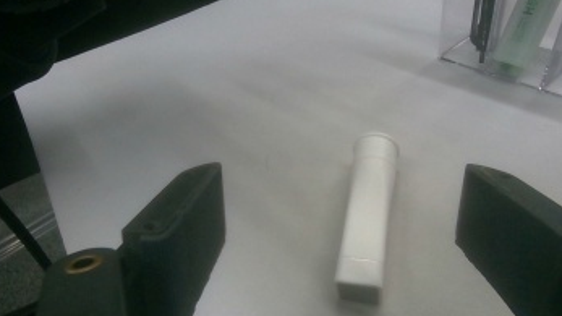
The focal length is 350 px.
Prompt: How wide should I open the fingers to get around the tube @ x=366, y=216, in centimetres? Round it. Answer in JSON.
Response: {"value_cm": 2}

